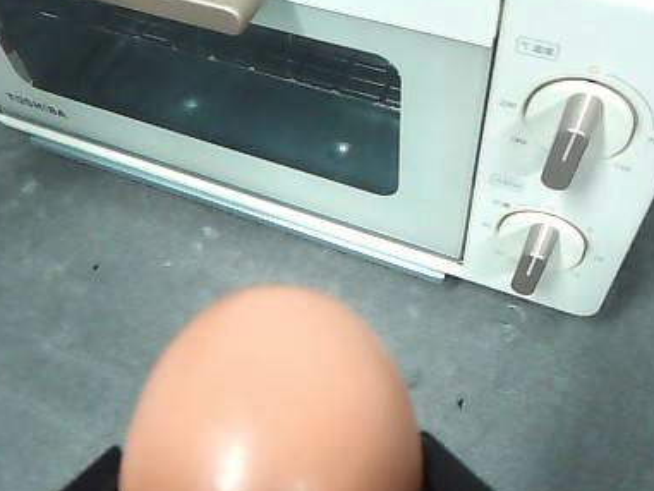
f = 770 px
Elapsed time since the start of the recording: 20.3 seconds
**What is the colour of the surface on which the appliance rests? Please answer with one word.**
Grey

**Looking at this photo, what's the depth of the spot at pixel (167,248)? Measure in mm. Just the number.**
443

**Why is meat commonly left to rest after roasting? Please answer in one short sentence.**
Resting helps the meat retain its juices when it is carved.

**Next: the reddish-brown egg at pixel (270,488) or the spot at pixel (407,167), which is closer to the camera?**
reddish-brown egg at pixel (270,488)

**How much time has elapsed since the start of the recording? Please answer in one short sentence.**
The elapsed time since the start of the recording is 20.3 seconds.

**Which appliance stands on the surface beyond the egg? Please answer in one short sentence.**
A toaster oven stands on the surface beyond the egg.

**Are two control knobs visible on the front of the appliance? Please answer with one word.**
Yes

